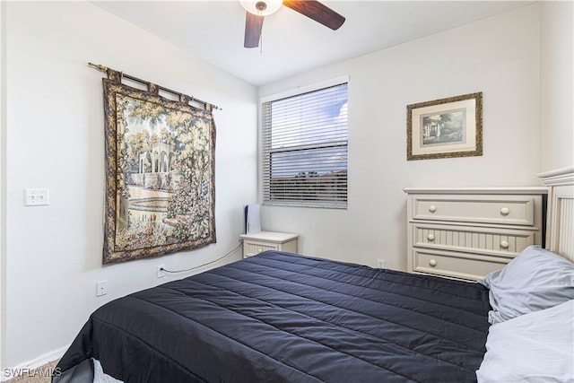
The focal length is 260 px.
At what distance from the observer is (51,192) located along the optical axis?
1.86 metres

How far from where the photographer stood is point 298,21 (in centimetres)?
224

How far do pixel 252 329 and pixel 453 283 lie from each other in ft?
3.80

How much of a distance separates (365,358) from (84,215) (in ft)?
7.17

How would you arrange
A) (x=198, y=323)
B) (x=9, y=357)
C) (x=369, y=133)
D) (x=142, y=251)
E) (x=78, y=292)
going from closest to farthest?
(x=198, y=323) < (x=9, y=357) < (x=78, y=292) < (x=142, y=251) < (x=369, y=133)

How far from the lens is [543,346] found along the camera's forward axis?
0.67 metres

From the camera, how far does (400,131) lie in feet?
8.67

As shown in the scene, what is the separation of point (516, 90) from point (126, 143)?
3246 millimetres

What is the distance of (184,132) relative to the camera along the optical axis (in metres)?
2.69

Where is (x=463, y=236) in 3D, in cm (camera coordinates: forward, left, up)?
(203, -135, -34)

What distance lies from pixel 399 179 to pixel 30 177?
9.75ft

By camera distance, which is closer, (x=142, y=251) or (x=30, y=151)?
(x=30, y=151)

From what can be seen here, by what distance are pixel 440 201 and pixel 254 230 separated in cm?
215

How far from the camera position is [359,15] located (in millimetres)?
2180

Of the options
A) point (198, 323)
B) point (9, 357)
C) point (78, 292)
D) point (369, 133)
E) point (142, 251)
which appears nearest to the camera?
point (198, 323)

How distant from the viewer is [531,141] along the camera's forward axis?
6.90ft

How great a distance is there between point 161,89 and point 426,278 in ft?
8.76

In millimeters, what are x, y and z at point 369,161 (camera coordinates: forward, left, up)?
(2828, -879, 317)

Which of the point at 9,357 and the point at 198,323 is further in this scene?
the point at 9,357

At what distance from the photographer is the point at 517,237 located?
1838 millimetres

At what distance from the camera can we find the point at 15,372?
1.70 meters

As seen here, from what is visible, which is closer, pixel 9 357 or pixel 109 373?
pixel 109 373

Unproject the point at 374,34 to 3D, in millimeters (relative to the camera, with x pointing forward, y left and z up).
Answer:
(2457, -814, 1461)
